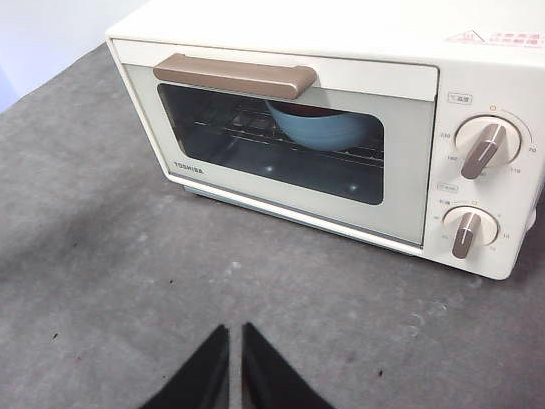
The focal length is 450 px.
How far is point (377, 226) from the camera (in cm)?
38.9
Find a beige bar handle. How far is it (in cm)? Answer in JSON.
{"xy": [277, 81], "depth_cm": 30.3}
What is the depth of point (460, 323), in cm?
36.0
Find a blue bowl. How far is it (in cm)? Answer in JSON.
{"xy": [339, 131], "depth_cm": 34.6}
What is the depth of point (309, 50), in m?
0.303
